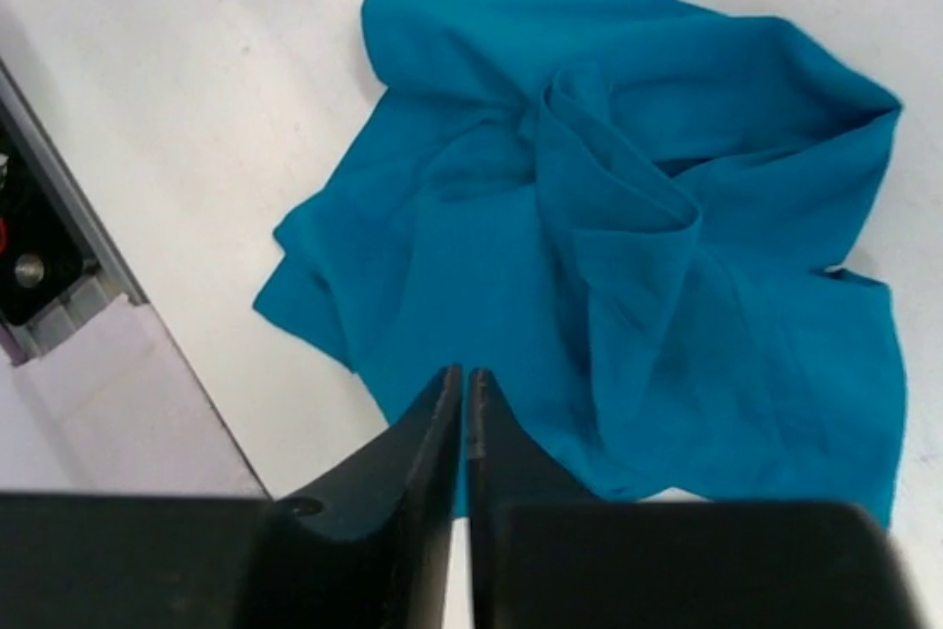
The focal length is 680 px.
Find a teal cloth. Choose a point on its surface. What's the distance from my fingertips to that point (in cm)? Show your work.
Where the fingertips would meet: at (464, 381), depth ≈ 14.9 cm
Teal cloth: at (602, 192), depth ≈ 27.2 cm
Forward = object depth - fingertip depth = 27.2 - 14.9 = 12.3 cm
Right of the fingertips ≈ 5.0 cm
Down from the fingertips ≈ -6.3 cm
Distance = √(forward² + right² + down²) = √(12.3² + 5.0² + (-6.3)²) = 14.7 cm
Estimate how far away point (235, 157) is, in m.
0.382
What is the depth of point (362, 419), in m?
0.370
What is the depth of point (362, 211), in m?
0.333
